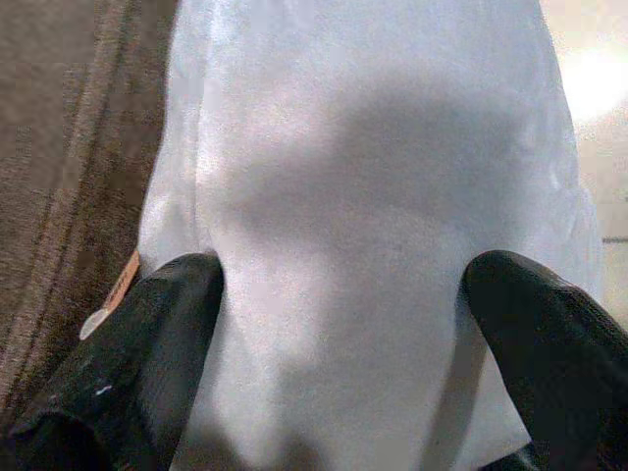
Please report the distance between the lens and point (200,30). Report lengths in centimetres. Answer in JSON.
Answer: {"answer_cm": 10.8}
What's the length of the vector from point (225,267) to point (342,119), in centimetres? Answer in JSON.
Answer: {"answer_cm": 4.5}
camera to point (241,245) distance pls
Report lengths in centimetres. Answer in JSON.
Answer: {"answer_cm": 9.5}
Camera-to-point (500,352) range, in centimetres? Answer in JSON.
Answer: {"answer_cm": 8.7}
